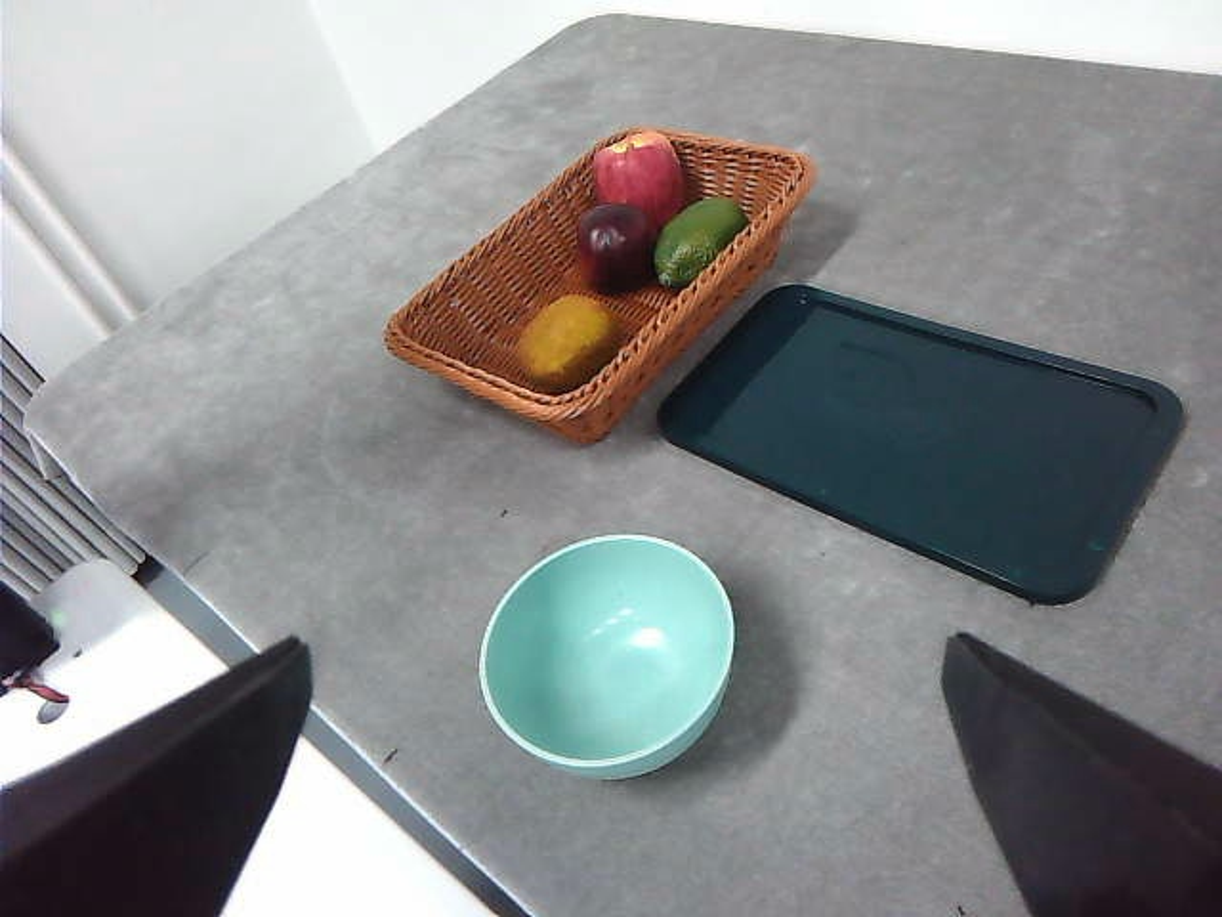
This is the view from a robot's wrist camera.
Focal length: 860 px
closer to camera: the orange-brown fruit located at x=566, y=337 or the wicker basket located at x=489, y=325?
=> The orange-brown fruit
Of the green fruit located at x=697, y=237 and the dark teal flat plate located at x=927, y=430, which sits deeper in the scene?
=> The green fruit
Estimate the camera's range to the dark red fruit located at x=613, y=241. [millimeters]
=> 602 millimeters
